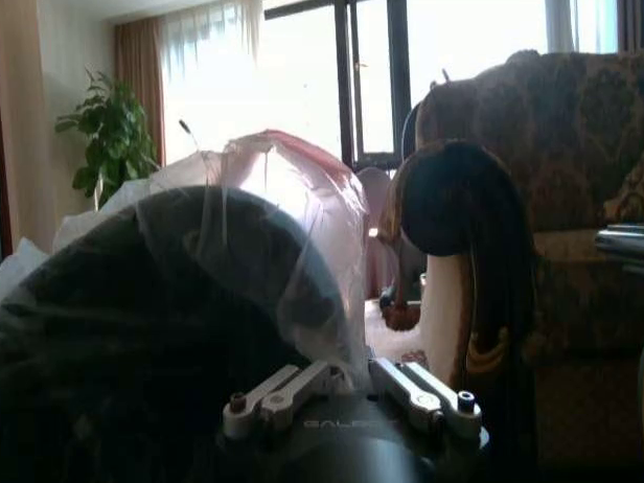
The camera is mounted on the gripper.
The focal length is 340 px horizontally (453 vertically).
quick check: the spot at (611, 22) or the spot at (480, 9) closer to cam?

the spot at (611, 22)

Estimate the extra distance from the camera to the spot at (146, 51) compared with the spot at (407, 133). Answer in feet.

7 ft

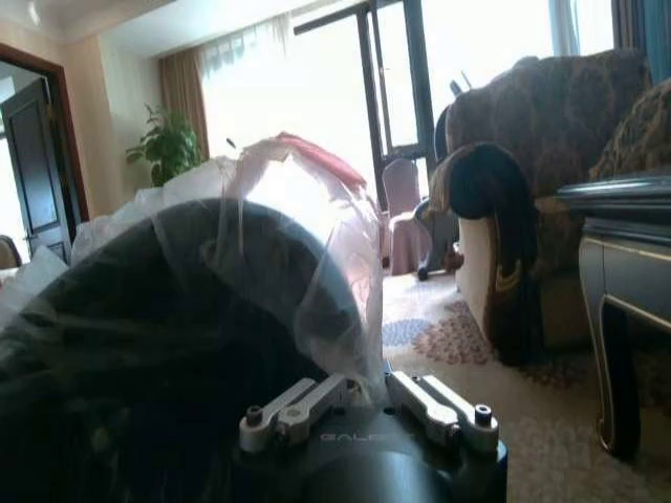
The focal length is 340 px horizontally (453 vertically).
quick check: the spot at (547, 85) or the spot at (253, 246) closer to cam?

the spot at (253, 246)

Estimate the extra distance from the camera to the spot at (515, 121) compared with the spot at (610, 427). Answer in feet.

3 ft

